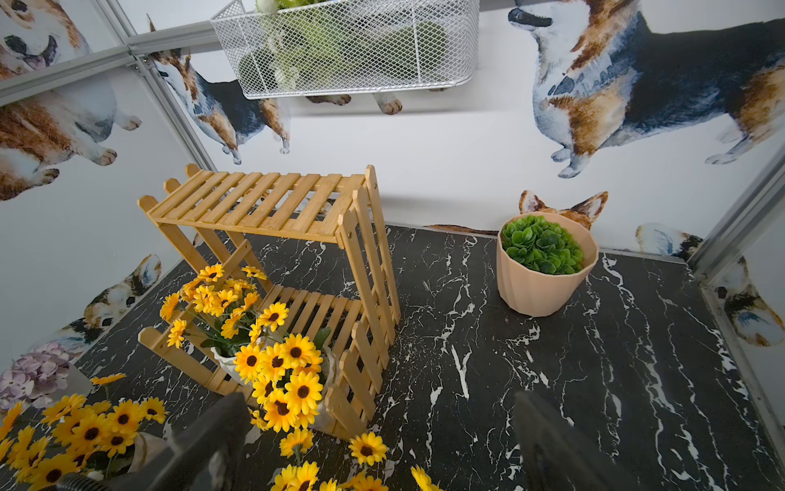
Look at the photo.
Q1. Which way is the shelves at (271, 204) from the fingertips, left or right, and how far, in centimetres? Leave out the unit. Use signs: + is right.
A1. -13.0

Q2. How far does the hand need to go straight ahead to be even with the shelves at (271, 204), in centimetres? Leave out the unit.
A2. 24.3

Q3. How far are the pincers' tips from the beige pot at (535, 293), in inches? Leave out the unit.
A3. 15.7

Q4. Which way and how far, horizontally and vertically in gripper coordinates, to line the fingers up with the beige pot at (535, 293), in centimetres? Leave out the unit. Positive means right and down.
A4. (23.3, 15.5)

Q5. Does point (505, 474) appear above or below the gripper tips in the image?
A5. below

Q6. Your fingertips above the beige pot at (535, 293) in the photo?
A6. no

